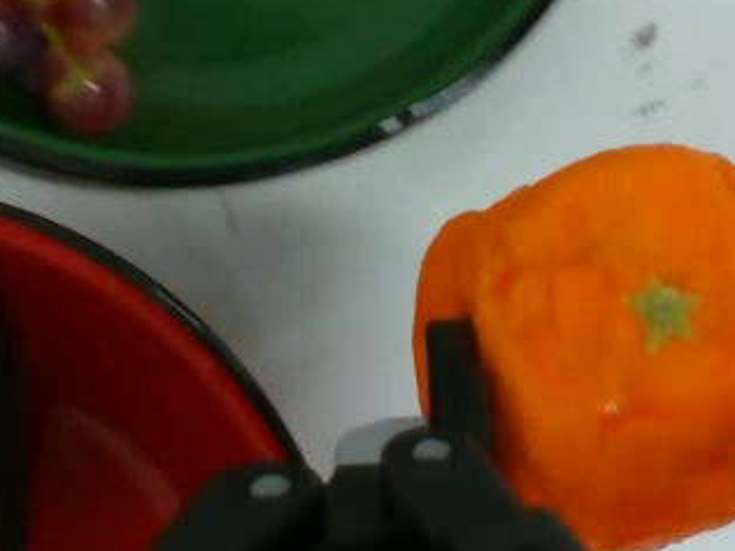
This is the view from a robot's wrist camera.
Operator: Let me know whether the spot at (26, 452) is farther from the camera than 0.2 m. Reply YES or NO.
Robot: YES
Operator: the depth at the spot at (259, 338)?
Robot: 0.364 m
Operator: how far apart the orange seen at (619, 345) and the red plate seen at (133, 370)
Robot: 0.185 m
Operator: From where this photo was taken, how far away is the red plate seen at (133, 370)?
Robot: 0.341 m
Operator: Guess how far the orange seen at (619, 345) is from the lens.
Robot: 0.179 m
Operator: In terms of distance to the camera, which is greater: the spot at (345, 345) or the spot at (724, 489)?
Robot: the spot at (345, 345)
